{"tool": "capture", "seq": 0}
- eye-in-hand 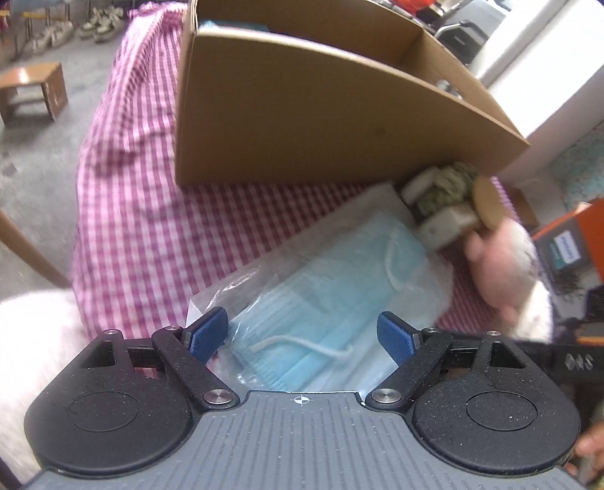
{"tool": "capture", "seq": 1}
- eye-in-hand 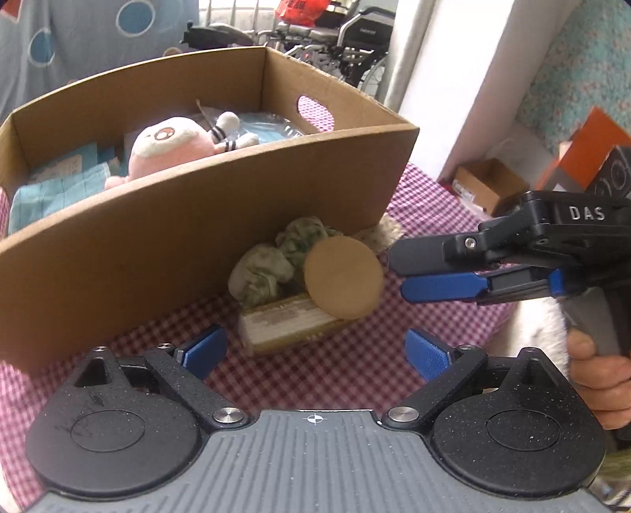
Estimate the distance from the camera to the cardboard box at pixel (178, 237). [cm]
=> About 14.8 centimeters from the camera.
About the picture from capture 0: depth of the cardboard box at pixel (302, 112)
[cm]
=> About 14.4 centimeters.
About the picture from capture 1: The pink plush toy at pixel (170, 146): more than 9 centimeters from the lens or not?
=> yes
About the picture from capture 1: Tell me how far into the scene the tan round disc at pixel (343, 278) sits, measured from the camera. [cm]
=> It's roughly 16.3 centimeters from the lens.
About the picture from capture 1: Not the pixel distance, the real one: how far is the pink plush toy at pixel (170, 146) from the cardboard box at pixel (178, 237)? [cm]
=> I'd say 10.7 centimeters.
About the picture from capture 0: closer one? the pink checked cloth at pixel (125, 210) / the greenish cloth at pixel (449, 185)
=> The pink checked cloth.
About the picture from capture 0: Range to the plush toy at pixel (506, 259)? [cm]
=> 19.4 centimeters, roughly.
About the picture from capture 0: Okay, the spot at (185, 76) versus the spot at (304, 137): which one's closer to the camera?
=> That's the spot at (185, 76).
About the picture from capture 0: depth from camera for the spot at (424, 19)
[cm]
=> Around 104.4 centimeters.
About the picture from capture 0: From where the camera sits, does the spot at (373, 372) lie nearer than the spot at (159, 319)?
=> no
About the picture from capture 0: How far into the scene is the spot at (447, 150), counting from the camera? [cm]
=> About 21.2 centimeters from the camera.
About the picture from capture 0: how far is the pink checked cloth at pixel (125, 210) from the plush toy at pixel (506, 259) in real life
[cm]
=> Best guess: 28.5 centimeters.
